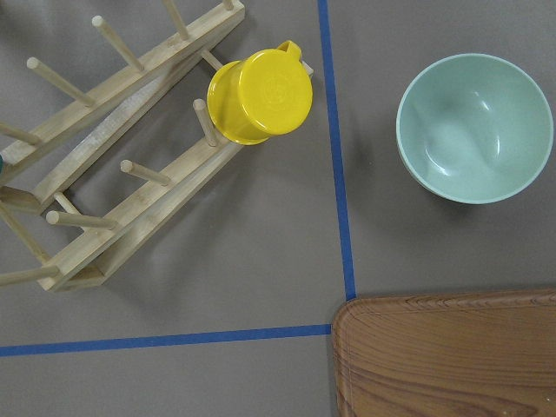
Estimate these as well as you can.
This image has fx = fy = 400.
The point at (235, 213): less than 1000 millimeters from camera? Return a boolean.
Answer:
True
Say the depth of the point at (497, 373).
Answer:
Roughly 375 millimeters.
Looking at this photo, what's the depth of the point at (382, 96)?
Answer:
Roughly 421 millimeters.
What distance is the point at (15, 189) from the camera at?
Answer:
Roughly 400 millimeters.
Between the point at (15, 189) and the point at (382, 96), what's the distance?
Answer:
Roughly 383 millimeters.
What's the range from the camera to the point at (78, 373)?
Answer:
Roughly 414 millimeters.
